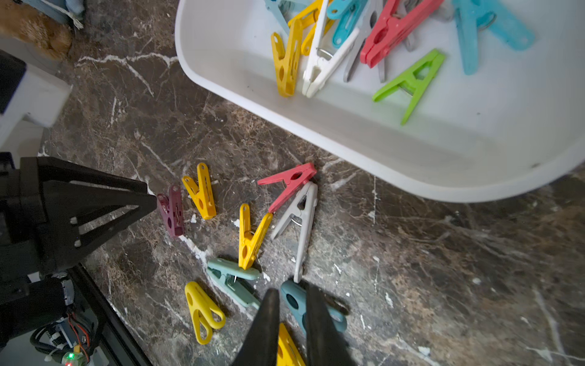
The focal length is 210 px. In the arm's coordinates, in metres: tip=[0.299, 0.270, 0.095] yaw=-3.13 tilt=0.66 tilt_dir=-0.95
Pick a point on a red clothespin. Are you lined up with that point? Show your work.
Red clothespin: at (297, 176)
Going straight down, the gripper lands at: (292, 298)
Gap right in the image ≈ -0.029 m (measured parallel to the ground, though from here the point appears right of the landing spot)
Gap up in the image ≈ 0.060 m
Image right, in the arm's axes = (cos(yaw), sin(yaw)) = (cos(-3.13), sin(-3.13)) = (-1.000, -0.012)
Image up, in the arm's axes = (-sin(yaw), cos(yaw)) = (0.012, -1.000)
Move = gap right × image right + gap up × image up = -0.029 × (-1.000, -0.012) + 0.060 × (0.012, -1.000) = (0.030, -0.060) m
New position = tip + move = (0.299, 0.270) + (0.030, -0.060) = (0.329, 0.210) m
Length of the move = √(0.030² + (-0.060)²) = 0.067 m
Lined up (within 0.02 m)? 0.067 ≥ 0.02, so no
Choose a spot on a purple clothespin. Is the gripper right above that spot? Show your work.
Purple clothespin: at (169, 203)
Going straight down, the gripper lands at: (292, 298)
Gap right in the image ≈ -0.187 m
Gap up in the image ≈ 0.035 m
Image right, in the arm's axes = (cos(yaw), sin(yaw)) = (cos(-3.13), sin(-3.13)) = (-1.000, -0.012)
Image up, in the arm's axes = (-sin(yaw), cos(yaw)) = (0.012, -1.000)
Move = gap right × image right + gap up × image up = -0.187 × (-1.000, -0.012) + 0.035 × (0.012, -1.000) = (0.187, -0.033) m
New position = tip + move = (0.299, 0.270) + (0.187, -0.033) = (0.486, 0.237) m
Length of the move = √(0.187² + (-0.033)²) = 0.190 m
Lined up (within 0.02 m)? 0.190 ≥ 0.02, so no
